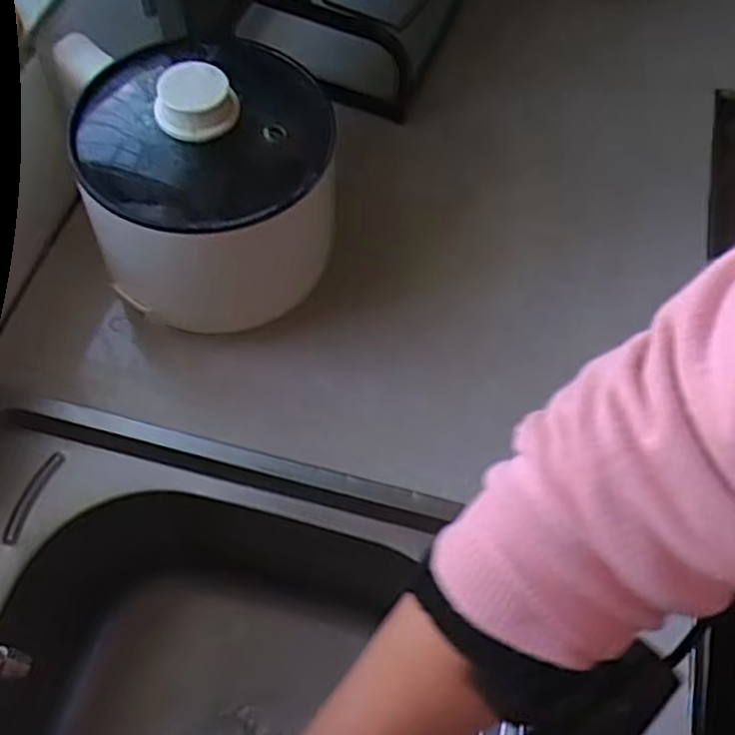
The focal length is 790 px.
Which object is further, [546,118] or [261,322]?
[546,118]

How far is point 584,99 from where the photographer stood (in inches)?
31.21

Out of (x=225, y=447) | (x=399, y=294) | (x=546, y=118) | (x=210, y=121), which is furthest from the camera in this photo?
(x=546, y=118)

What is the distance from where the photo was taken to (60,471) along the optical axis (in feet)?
1.749

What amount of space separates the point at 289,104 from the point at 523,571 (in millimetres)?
348

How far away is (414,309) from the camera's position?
598mm

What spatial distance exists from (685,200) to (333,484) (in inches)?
15.93

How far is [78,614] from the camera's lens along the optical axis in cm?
60.3

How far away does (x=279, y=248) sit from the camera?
0.534 m

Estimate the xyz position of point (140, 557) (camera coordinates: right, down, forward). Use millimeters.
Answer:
(-179, 150, 619)

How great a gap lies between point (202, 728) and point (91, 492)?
0.730 ft

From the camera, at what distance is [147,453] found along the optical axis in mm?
538

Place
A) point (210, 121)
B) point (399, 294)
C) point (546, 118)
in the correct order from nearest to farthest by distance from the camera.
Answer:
point (210, 121)
point (399, 294)
point (546, 118)

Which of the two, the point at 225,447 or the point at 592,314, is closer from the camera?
the point at 225,447

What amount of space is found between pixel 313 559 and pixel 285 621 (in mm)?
57

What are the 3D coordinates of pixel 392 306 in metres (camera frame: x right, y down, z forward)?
(0.019, -0.046, 0.593)

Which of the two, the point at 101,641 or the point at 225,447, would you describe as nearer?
the point at 225,447

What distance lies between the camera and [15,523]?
0.512 meters

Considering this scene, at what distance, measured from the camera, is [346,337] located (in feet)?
1.882

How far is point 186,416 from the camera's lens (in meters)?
0.555

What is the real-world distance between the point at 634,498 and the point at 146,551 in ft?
1.514

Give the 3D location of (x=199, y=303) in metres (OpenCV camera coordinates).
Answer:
(-0.118, -0.045, 0.551)

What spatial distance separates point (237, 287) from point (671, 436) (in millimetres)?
368
